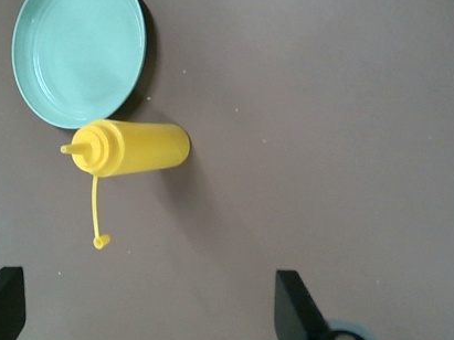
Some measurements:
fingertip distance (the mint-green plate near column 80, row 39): 0.419 metres
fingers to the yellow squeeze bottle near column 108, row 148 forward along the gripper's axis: 0.179 metres
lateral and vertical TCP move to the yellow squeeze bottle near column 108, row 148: 0.045 metres to the left, 0.019 metres up
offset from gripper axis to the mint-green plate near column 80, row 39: 0.112 metres to the left, 0.121 metres up
